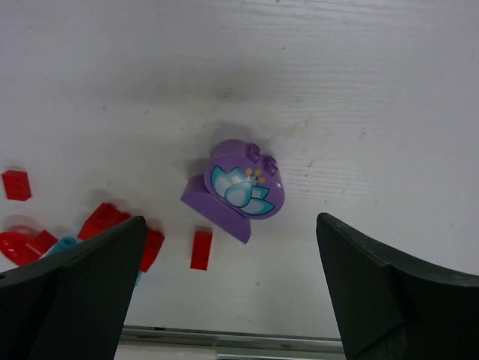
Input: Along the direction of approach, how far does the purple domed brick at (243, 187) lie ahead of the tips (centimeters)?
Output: around 5.2cm
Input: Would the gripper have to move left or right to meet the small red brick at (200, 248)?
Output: left
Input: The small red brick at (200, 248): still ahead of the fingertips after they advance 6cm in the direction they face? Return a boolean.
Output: false
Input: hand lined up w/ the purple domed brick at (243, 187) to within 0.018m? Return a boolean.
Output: false
